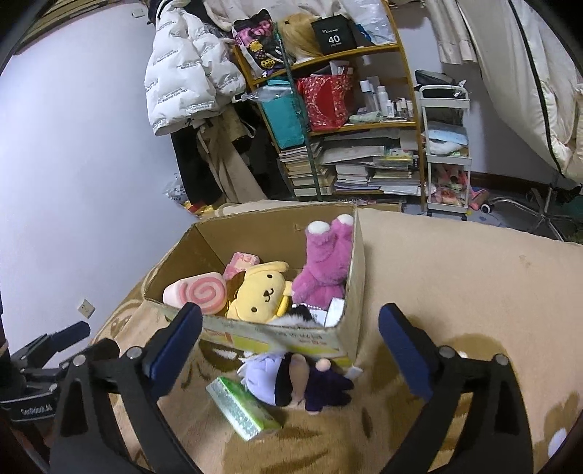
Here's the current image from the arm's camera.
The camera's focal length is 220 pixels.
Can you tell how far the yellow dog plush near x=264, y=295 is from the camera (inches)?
10.5 inches

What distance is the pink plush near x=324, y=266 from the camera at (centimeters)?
22.2 centimeters

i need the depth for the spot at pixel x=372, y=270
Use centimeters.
29.9 centimeters

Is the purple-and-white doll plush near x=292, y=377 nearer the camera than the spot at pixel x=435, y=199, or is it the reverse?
the purple-and-white doll plush near x=292, y=377

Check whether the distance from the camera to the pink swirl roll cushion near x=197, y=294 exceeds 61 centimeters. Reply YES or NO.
NO

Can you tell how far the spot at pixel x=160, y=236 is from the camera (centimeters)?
119.0 centimeters

